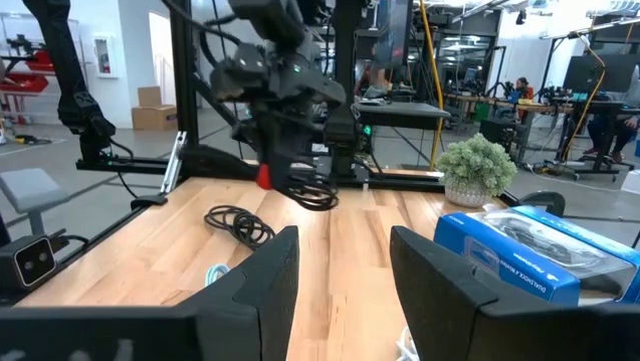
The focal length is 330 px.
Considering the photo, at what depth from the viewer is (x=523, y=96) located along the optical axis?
4.860m

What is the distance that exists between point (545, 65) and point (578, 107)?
3.197 ft

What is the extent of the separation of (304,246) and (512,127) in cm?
542.0

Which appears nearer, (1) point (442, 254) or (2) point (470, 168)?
(1) point (442, 254)

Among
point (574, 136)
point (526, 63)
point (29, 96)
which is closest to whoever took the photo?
point (29, 96)

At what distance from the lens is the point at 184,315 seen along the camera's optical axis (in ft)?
0.110

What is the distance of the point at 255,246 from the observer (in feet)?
1.535

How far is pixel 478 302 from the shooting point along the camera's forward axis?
0.061 m

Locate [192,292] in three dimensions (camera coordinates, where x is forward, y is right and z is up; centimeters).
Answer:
(37.9, -15.0, -13.1)

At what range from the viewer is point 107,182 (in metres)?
0.770

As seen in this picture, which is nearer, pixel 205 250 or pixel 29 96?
pixel 205 250

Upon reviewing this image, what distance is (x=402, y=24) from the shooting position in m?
1.033

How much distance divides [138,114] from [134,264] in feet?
18.177

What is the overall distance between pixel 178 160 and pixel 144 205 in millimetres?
148

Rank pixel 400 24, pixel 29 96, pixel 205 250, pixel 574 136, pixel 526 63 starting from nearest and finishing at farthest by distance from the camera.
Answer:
pixel 205 250, pixel 400 24, pixel 29 96, pixel 574 136, pixel 526 63

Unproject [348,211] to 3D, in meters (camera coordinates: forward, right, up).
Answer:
(0.631, 0.055, -0.061)

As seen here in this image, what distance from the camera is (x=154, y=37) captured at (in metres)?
5.016

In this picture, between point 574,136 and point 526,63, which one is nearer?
point 574,136

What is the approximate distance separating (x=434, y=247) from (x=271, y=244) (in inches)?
1.72

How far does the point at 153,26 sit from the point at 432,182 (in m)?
5.562

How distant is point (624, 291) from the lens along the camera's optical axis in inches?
14.56

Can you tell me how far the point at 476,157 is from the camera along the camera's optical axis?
62.6cm

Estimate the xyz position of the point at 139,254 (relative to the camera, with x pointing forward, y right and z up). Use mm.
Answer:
(448, -252, -104)
